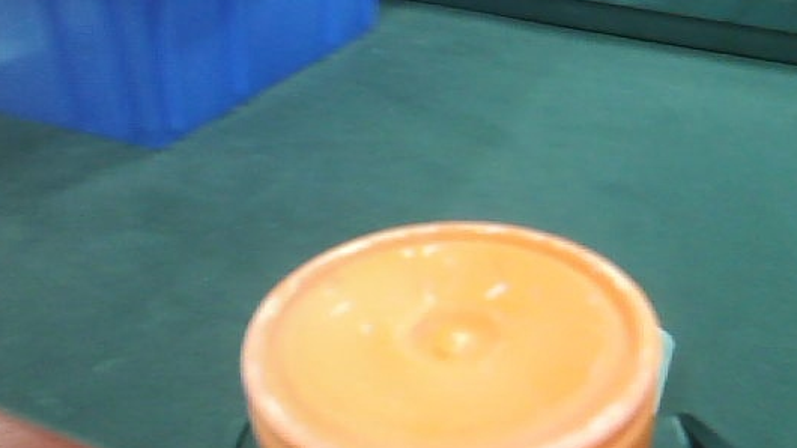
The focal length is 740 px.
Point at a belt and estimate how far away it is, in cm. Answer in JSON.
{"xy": [648, 154], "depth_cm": 74.4}
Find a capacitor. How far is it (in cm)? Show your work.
Location: (453, 409)
Endpoints: (256, 435), (651, 435)
Span in pixels = 651 - 256 = 395 px
True span ≈ 3.9 cm
Distance from the camera = focal length × true span / span in pixels = 740 × 3.9 / 395 = 7.3 cm
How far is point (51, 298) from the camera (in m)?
0.508
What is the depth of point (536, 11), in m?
1.100
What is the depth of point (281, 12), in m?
0.826
